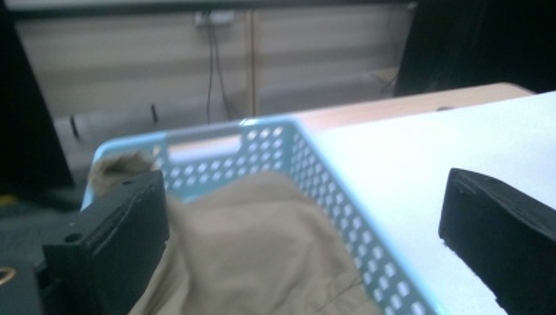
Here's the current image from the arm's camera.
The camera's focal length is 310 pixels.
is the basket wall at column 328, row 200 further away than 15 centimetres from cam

Yes.

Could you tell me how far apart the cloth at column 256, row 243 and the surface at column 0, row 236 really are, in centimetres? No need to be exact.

132 centimetres.

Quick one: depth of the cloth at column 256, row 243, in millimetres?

263 millimetres.

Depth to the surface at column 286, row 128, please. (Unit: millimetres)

361 millimetres.

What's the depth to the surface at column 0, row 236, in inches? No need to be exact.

43 inches.

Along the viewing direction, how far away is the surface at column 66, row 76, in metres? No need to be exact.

1.25 metres.

